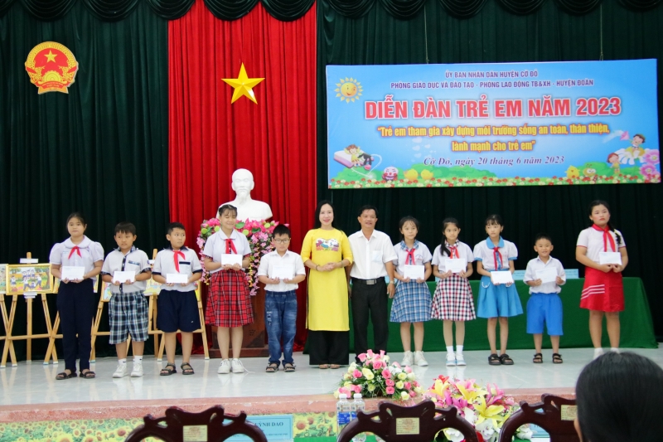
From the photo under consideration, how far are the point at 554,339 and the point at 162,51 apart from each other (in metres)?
4.70

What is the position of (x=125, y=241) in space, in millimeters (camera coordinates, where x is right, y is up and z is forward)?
(-1656, -167, 5441)

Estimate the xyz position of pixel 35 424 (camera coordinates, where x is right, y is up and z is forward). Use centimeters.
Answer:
(-156, -107, 357)

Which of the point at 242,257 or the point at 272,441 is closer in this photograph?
the point at 272,441

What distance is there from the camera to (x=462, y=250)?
5.77 meters

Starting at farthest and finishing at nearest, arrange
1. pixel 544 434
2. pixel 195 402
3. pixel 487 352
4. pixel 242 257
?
1. pixel 487 352
2. pixel 242 257
3. pixel 195 402
4. pixel 544 434

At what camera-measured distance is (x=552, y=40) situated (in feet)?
23.3

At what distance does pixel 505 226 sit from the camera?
23.2 ft

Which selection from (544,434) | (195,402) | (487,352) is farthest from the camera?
(487,352)

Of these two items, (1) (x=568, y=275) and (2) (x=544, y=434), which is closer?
(2) (x=544, y=434)

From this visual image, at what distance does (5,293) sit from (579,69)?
604cm

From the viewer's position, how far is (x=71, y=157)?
6.86m

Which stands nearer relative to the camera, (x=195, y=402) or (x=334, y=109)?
(x=195, y=402)

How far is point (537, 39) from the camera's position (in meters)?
7.08

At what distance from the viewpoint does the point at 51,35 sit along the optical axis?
6.89m

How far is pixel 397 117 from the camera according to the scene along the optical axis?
22.6ft

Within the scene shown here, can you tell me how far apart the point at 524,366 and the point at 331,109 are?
3104mm

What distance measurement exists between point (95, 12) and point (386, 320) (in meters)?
4.28

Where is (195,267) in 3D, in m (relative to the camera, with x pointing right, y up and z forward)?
(-1.11, -0.38, 5.54)

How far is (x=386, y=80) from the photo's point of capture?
272 inches

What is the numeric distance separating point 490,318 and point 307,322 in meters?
1.53

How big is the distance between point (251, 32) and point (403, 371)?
4564mm

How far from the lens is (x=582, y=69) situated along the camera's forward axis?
6.98 meters
